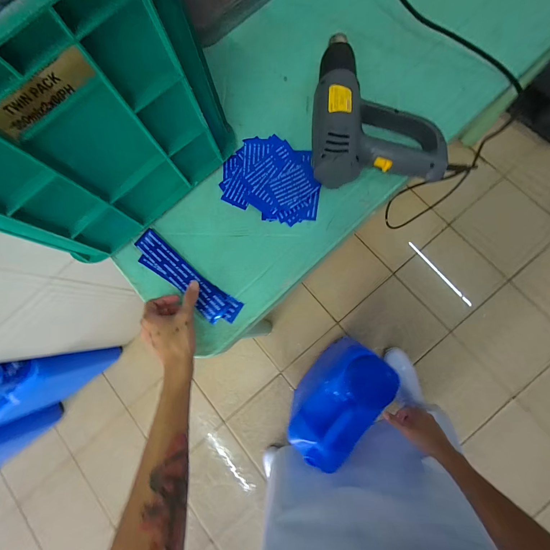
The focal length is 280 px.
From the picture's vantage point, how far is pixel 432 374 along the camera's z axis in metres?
1.01

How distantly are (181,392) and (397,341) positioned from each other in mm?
922

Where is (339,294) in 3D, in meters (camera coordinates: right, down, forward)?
(0.250, 0.077, 1.078)

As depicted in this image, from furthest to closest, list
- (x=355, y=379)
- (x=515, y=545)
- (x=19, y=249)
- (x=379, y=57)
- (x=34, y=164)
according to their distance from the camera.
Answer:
(x=355, y=379), (x=19, y=249), (x=379, y=57), (x=515, y=545), (x=34, y=164)

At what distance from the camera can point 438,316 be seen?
3.392 feet

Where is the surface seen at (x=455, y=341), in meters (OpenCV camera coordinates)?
(0.661, 0.241, 1.018)

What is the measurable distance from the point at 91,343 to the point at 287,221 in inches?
32.24

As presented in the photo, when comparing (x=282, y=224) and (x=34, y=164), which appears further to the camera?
(x=282, y=224)

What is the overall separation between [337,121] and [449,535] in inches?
27.95

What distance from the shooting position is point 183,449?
318mm

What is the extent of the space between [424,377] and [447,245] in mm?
516

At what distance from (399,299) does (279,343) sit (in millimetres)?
491

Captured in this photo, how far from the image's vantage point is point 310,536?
1.852ft

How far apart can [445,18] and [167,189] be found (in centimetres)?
56.4

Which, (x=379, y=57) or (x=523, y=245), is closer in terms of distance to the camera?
(x=379, y=57)

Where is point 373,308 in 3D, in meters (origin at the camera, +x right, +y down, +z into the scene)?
(0.381, 0.130, 1.079)

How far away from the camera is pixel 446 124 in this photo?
1.532 ft

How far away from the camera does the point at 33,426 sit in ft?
3.36

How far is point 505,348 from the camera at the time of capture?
97.2cm

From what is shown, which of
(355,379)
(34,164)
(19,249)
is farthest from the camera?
(355,379)

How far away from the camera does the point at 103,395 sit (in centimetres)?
113.2

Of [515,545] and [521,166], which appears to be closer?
[515,545]

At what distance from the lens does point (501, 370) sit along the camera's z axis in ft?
3.19
